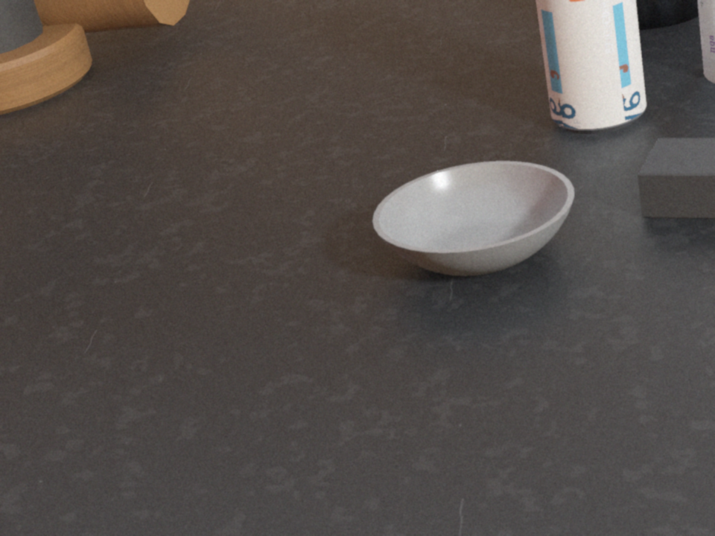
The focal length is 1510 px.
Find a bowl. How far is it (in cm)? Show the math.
Position in the image: (474, 216)
Endpoints: (379, 235), (571, 203)
Apparent size = sqrt((571 - 379)^2 + (235 - 203)^2) = 195 px
True size: about 9.1 cm
Distance from the camera = focal length * true size / apparent size = 1510 * 9.1 / 195 = 70.5 cm
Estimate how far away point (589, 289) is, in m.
0.684
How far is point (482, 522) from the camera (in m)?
0.548
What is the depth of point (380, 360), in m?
0.662
